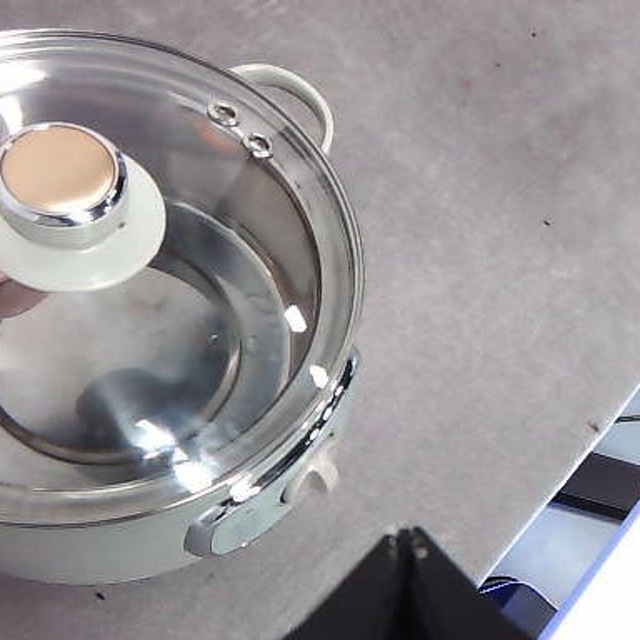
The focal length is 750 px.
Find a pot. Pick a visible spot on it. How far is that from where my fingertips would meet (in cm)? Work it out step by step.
Where the fingertips would meet: at (405, 553), depth ≈ 13.3 cm
Pot: at (79, 540), depth ≈ 29.7 cm
Ahead = object depth - fingertip depth = 29.7 - 13.3 = 16.4 cm
Right of the fingertips ≈ -12.7 cm
Down from the fingertips ≈ 2.8 cm
Distance = sqrt(ahead^2 + right^2 + down^2) = sqrt(16.4^2 + (-12.7)^2 + 2.8^2) = 20.9 cm
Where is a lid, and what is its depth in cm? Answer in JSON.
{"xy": [212, 250], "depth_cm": 43.1}
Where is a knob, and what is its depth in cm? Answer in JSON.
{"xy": [65, 200], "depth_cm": 27.2}
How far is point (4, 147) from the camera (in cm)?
27.3
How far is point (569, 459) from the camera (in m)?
0.50
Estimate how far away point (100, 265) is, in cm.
29.6
